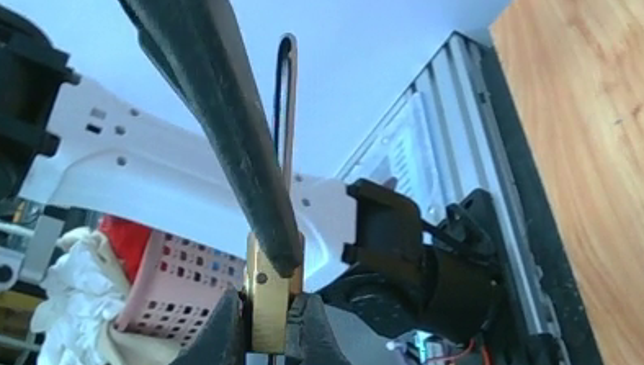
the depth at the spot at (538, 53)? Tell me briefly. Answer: Seen from the camera, the spot at (538, 53) lies at a depth of 59.6 centimeters.
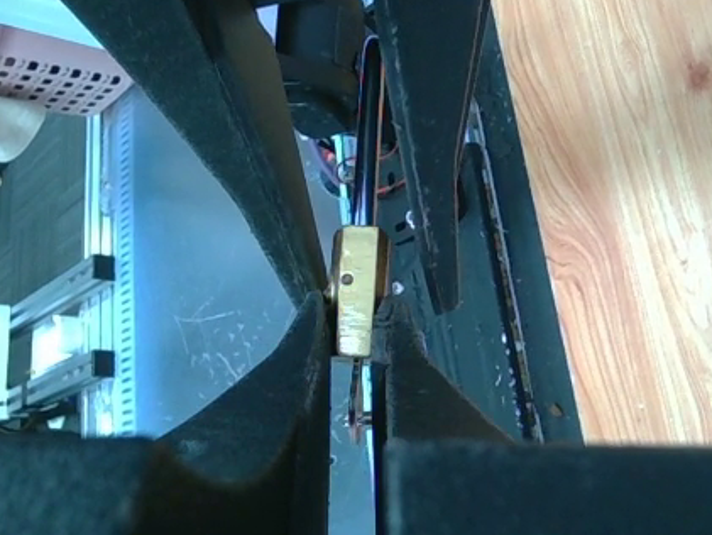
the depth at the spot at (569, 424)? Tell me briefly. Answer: Seen from the camera, the spot at (569, 424) lies at a depth of 42.3 centimeters.
